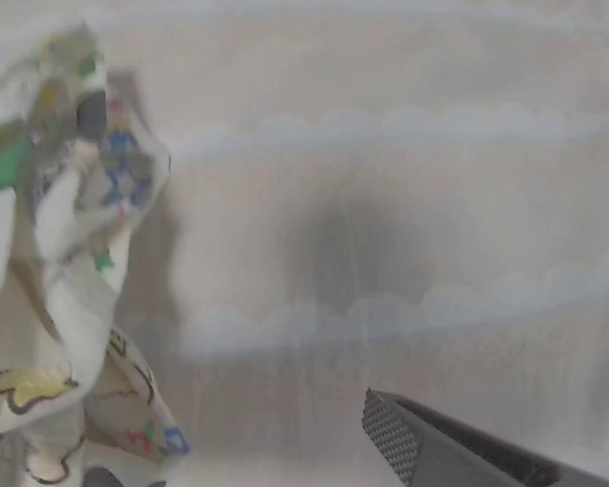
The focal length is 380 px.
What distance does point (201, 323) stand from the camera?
135 millimetres

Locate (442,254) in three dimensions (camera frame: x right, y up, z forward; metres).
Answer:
(0.056, -0.005, 0.160)

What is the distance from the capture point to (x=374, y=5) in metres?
0.19

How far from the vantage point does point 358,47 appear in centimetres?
18.3

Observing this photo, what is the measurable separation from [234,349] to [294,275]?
0.04 metres

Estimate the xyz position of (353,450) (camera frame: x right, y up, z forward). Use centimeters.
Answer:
(2.1, -7.3, 13.4)

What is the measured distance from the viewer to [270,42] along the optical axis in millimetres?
174

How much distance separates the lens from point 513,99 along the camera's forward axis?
0.633 feet

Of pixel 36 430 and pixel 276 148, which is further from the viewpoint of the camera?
pixel 276 148

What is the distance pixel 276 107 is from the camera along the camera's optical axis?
0.542 ft

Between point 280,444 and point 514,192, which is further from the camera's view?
point 514,192

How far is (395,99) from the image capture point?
178 mm

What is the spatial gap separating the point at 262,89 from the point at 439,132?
0.08 meters

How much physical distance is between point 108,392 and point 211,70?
14.2 cm

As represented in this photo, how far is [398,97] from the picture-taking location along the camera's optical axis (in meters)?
0.18

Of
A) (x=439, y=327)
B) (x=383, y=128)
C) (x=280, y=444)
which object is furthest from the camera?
(x=383, y=128)

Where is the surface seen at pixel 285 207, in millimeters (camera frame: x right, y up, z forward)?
(-7, 14, 154)

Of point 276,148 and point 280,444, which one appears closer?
point 280,444

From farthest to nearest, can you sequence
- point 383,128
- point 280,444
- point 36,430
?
point 383,128
point 280,444
point 36,430

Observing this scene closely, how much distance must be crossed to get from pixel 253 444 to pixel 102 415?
0.06 m

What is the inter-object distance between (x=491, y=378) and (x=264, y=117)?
14.1 centimetres

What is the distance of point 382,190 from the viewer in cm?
16.4

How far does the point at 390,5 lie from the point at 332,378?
0.19 meters
